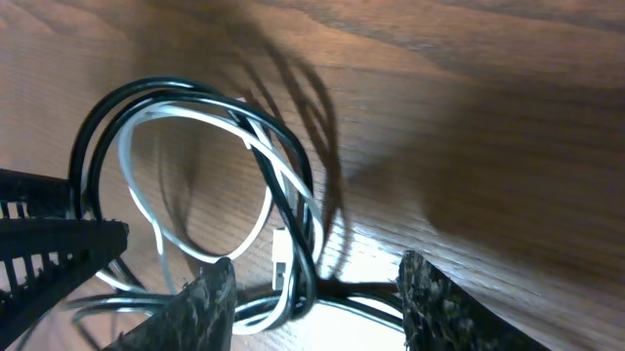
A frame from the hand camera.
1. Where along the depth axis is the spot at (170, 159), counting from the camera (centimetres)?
17.7
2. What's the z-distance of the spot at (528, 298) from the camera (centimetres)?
10.0
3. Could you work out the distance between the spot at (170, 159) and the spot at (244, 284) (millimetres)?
80
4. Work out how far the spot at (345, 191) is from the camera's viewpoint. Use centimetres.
12.8
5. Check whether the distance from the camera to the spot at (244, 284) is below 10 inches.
yes
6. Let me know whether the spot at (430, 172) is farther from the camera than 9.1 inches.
no
